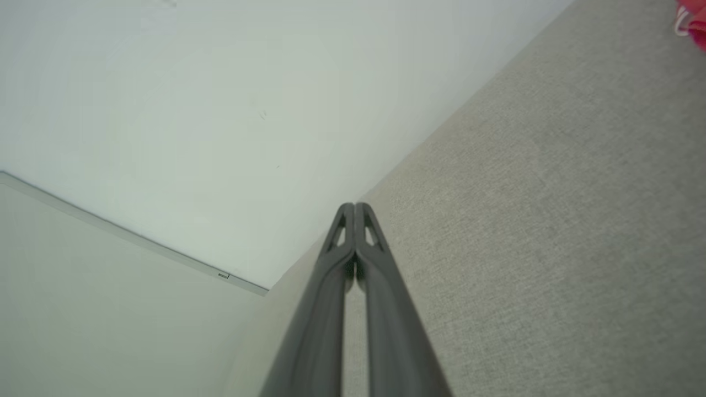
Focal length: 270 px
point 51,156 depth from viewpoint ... 69.9 centimetres
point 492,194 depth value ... 24.6 centimetres
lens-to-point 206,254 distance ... 96.1 centimetres
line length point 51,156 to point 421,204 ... 98.3 centimetres
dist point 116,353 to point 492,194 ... 102.1 centimetres
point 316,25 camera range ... 50.9 centimetres
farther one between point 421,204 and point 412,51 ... point 412,51
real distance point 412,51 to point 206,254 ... 91.6 centimetres
